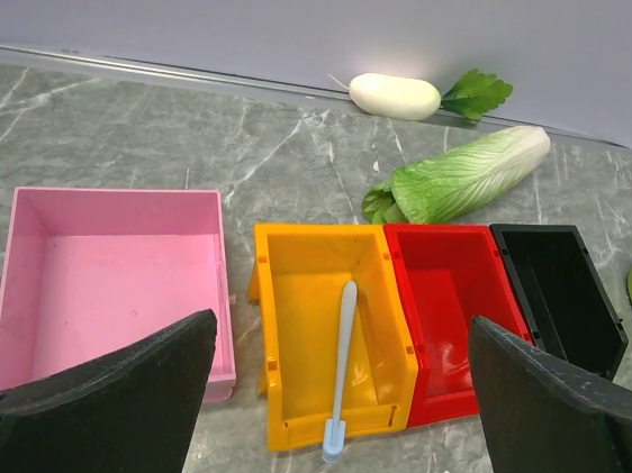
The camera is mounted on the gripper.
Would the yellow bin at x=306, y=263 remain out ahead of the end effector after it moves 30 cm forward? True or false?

False.

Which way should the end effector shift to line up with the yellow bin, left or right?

left

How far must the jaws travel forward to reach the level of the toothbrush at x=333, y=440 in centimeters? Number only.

3.1

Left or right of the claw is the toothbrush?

left

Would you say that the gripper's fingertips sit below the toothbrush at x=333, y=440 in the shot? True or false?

False.

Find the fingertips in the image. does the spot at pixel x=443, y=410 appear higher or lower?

Lower.

